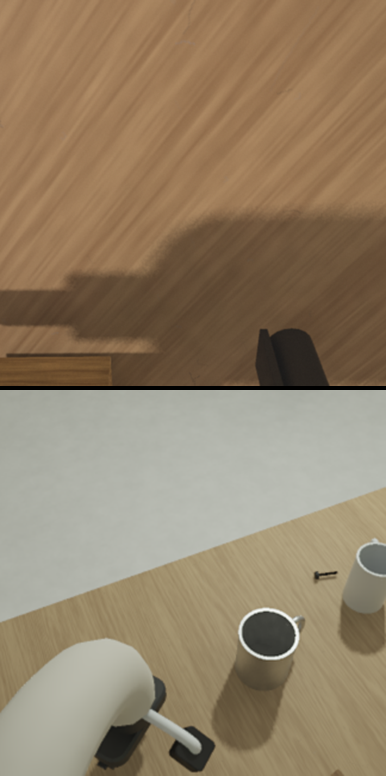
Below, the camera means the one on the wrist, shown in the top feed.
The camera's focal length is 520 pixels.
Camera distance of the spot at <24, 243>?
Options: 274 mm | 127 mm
127 mm
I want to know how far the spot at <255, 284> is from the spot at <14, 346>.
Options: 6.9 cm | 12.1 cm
6.9 cm
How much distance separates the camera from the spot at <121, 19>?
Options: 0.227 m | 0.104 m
0.104 m
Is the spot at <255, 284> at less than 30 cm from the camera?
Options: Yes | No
Yes
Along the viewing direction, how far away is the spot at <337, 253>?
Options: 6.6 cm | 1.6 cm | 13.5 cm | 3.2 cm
13.5 cm
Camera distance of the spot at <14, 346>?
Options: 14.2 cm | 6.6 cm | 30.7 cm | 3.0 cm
14.2 cm
